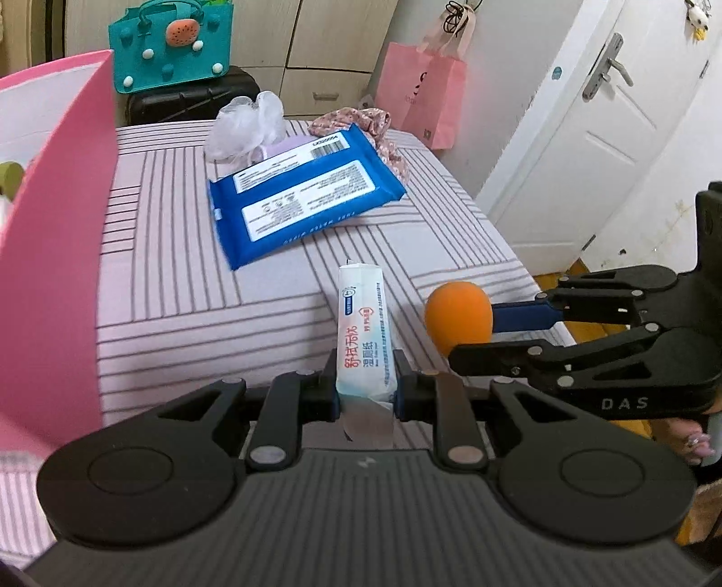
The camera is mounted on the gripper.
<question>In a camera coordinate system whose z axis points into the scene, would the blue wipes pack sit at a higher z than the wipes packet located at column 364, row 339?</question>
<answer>Yes</answer>
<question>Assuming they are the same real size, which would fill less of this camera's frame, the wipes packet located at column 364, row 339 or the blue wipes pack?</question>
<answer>The blue wipes pack</answer>
